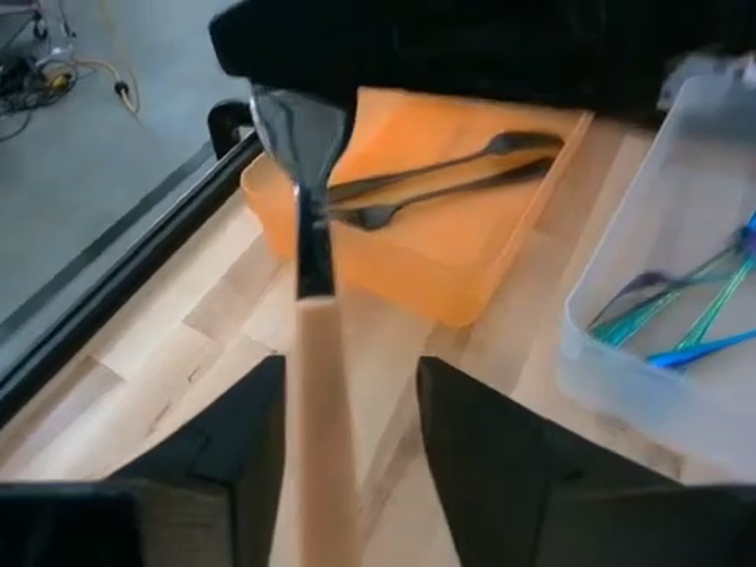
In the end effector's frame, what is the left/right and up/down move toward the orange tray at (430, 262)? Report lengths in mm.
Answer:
right 59 millimetres / down 29 millimetres
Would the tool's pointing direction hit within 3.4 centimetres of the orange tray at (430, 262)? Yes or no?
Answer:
no
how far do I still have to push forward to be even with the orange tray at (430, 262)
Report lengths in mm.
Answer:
180 millimetres
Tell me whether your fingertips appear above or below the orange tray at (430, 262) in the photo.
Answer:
below
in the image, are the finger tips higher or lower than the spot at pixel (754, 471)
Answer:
higher
